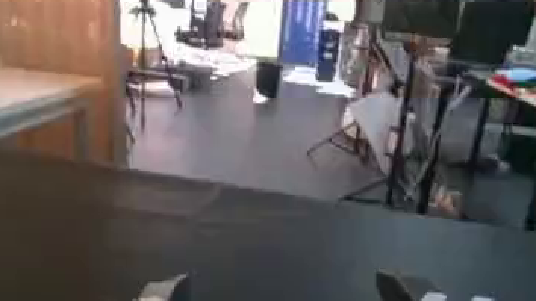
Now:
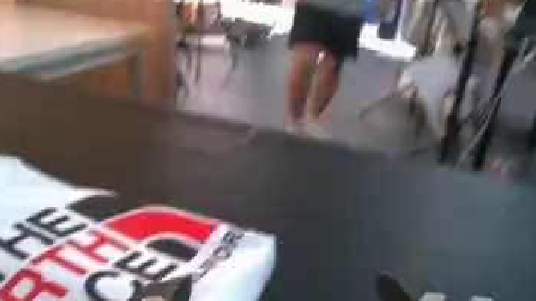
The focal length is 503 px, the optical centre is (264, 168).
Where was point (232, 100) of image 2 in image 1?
[180, 145]
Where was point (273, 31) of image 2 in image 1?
[216, 72]
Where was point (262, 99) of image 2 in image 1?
[210, 142]
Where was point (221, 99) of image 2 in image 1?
[169, 144]
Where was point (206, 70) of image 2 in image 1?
[151, 116]
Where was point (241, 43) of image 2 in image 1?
[185, 86]
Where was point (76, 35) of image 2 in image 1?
[21, 92]
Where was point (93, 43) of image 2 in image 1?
[39, 100]
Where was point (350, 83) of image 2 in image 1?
[295, 123]
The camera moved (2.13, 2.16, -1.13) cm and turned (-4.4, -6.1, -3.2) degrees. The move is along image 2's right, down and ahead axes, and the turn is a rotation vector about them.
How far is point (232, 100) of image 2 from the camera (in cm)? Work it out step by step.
In image 1: (180, 145)
Lens distortion: small
With the camera's turn undone = (180, 145) rotated by (4.4, 6.1, 3.2) degrees = (236, 103)
Parallax in x = 236 - 232 = 4 px, too small to triangulate
Estimated depth ≈ 366.4 cm
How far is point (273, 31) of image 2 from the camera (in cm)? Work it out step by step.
In image 1: (216, 72)
Lens distortion: small
With the camera's turn undone = (216, 72) rotated by (4.4, 6.1, 3.2) degrees = (276, 31)
Parallax in x = 276 - 273 = 3 px, too small to triangulate
Estimated depth ≈ 631.7 cm
